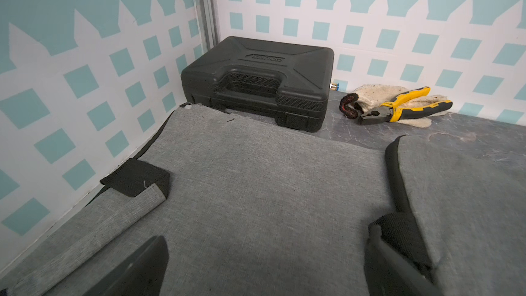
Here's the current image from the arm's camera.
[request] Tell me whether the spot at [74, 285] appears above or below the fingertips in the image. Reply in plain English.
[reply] The spot at [74, 285] appears below the fingertips in the image.
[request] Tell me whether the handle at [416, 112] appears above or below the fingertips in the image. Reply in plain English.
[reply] The handle at [416, 112] appears above the fingertips in the image.
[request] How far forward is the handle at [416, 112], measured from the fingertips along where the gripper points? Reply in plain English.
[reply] Along the tool axis, the handle at [416, 112] sits beyond the tool tip by 24.7 centimeters.
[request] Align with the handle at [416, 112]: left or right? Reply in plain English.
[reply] Relative to the gripper, the handle at [416, 112] is on the right.
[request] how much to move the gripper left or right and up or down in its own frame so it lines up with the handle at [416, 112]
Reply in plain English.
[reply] Aligning the claw with the handle at [416, 112] in the gripper frame takes 24.9 centimeters to the right and 3.1 centimeters down.
